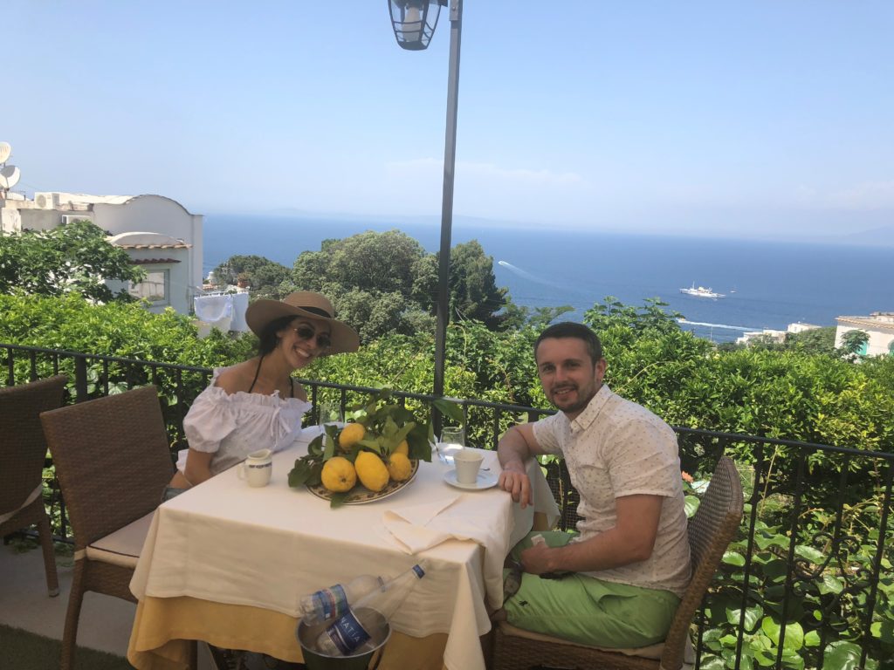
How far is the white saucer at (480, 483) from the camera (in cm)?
204.1
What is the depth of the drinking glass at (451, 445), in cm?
222.7
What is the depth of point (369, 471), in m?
1.817
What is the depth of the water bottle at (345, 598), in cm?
146.4
